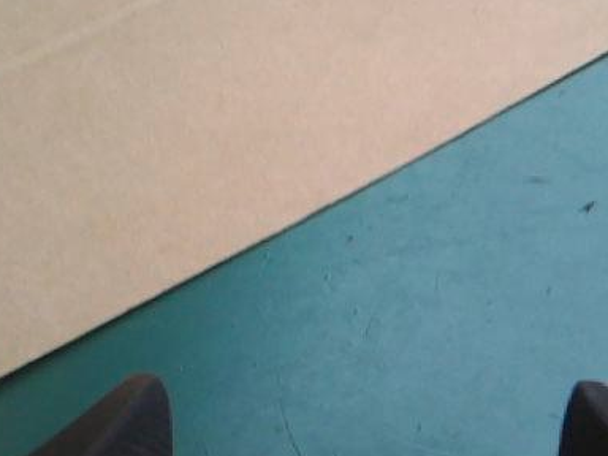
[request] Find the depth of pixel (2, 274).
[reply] Approx. 10.5 inches.
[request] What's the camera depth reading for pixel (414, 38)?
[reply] Approx. 11.1 inches.
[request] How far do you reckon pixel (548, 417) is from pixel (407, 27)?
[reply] Approx. 5.7 inches.
